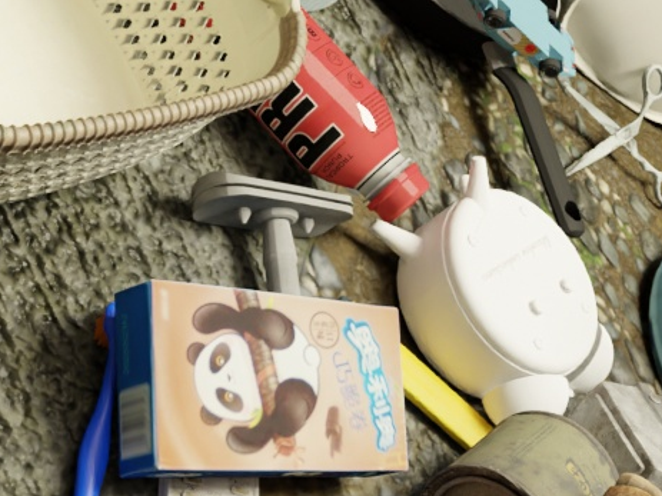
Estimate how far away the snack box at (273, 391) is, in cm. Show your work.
Opposite edges: (112, 376), (401, 371)
True size ≈ 14.1 cm
Apparent size = sqrt((401 - 112)^2 + (376 - 371)^2) = 289 px
Focal length ≈ 1310 px
Depth = focal length * true size / apparent size = 1310 * 14.1 / 289 = 63.9 cm
